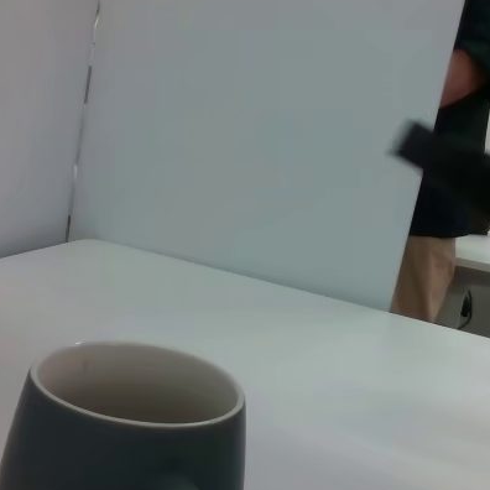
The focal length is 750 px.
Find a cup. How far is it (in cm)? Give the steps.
Location: (125, 452)
Edges: (6, 443), (244, 443)
Apparent span = 244 - 6 = 238 px
Actual span ≈ 8.1 cm
Depth = focal length × actual span / apparent span = 750 × 8.1 / 238 = 25.5 cm
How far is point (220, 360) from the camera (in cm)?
57.2
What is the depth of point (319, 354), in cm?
63.2
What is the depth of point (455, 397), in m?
0.59
